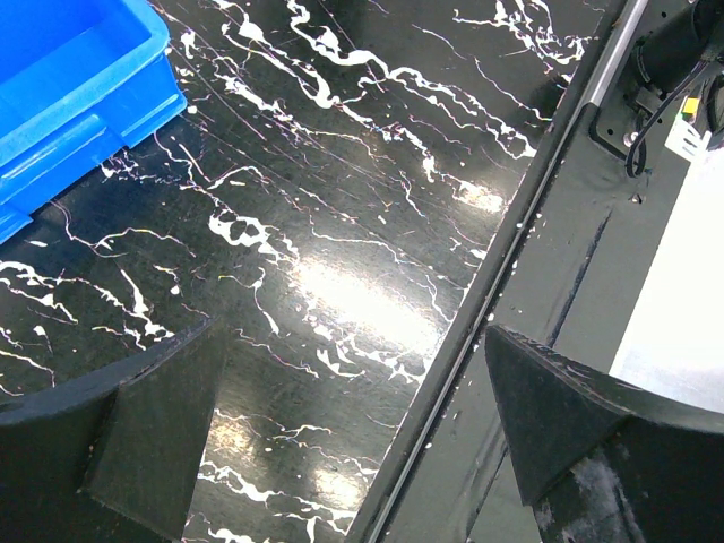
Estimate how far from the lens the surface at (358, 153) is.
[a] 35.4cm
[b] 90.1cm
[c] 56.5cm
[a]

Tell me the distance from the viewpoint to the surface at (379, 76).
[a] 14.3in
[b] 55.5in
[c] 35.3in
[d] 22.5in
[a]

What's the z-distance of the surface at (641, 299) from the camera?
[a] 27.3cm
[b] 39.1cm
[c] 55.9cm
[b]

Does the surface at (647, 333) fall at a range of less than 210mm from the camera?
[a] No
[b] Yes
[a]

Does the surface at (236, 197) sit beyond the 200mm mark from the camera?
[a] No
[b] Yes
[b]

